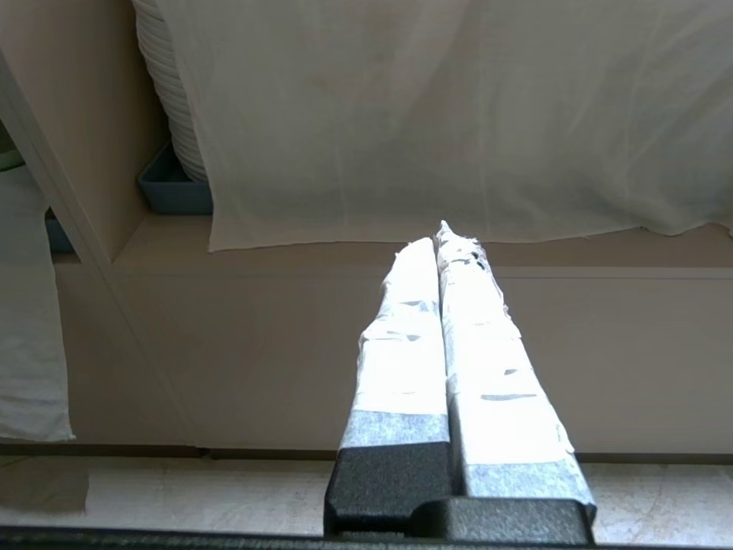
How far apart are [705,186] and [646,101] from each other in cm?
11.3

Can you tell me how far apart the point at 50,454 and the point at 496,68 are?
85.1 centimetres

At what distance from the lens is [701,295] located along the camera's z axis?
1.544ft

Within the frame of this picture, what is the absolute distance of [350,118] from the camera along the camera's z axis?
1.549 ft

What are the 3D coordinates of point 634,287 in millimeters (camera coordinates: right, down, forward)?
(266, 13, 470)

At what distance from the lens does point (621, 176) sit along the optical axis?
46.7 cm

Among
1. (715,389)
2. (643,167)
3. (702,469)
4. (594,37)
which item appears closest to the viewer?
(594,37)

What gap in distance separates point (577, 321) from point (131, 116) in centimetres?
51.3

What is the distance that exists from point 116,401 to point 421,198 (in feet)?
1.551

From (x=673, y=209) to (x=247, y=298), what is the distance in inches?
17.50

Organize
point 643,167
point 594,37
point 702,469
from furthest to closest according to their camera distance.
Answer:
point 702,469
point 643,167
point 594,37

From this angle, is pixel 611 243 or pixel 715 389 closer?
pixel 611 243

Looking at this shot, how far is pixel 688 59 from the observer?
1.361 ft

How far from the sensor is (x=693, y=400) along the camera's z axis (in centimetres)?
58.2

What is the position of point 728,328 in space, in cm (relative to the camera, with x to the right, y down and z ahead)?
(38.8, 5.8, 50.0)

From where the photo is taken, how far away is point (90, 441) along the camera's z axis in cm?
73.2

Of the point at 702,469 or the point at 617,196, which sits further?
the point at 702,469

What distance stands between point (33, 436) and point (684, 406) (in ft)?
2.572

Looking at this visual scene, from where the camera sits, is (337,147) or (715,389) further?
(715,389)

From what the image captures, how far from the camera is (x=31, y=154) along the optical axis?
1.391 feet

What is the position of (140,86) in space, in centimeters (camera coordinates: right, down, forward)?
(-23.9, -19.9, 53.3)

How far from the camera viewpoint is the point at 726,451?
0.657 metres

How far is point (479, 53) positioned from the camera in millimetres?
425
